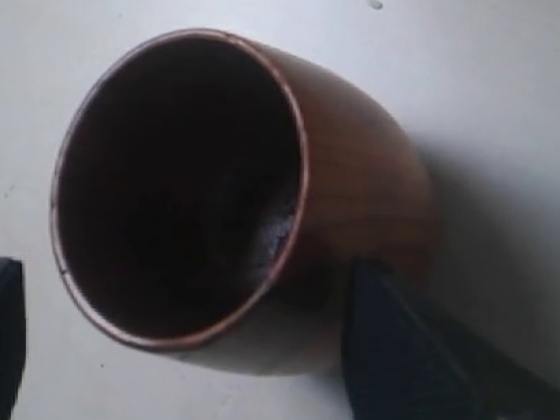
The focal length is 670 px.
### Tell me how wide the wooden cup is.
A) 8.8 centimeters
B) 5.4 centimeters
A)

